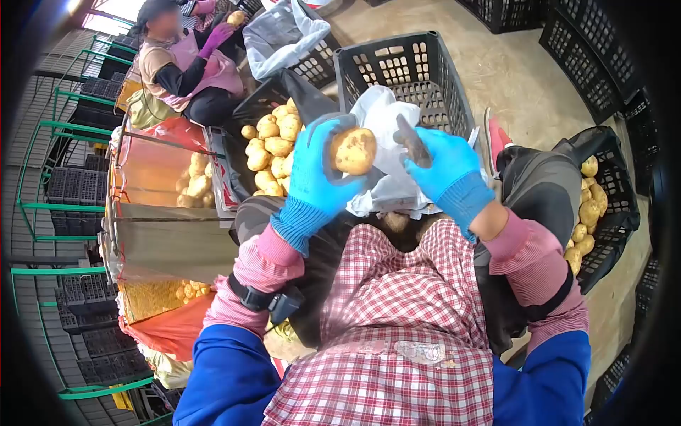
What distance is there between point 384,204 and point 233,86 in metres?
0.904

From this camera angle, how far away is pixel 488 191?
19.7 cm

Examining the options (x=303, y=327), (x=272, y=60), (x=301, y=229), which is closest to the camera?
(x=301, y=229)

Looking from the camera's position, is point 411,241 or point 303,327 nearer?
point 303,327

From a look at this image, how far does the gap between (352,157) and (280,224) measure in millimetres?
120

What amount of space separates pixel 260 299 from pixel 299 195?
0.163 m

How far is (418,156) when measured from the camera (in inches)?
9.43

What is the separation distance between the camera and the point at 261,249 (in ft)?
0.905

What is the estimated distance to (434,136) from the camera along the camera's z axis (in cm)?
22.1

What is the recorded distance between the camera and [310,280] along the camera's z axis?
15.91 inches

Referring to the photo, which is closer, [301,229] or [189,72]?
[301,229]

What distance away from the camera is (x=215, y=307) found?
0.283 meters

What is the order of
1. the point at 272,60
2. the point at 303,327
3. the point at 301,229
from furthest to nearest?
the point at 272,60, the point at 303,327, the point at 301,229

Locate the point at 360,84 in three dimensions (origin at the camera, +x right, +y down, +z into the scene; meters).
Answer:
(0.094, -0.446, 0.686)

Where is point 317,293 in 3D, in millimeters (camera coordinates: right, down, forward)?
(-33, 163, 402)

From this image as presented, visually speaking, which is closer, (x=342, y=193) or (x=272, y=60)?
(x=342, y=193)

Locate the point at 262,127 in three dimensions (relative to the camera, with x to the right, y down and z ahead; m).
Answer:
(-0.269, -0.308, 0.755)

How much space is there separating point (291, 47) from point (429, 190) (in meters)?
0.699

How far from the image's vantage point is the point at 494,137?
1.742ft

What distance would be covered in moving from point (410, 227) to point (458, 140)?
53.7 cm

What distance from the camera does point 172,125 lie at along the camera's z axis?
2.401 feet

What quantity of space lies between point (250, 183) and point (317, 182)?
55.9 cm

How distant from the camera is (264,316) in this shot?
301mm
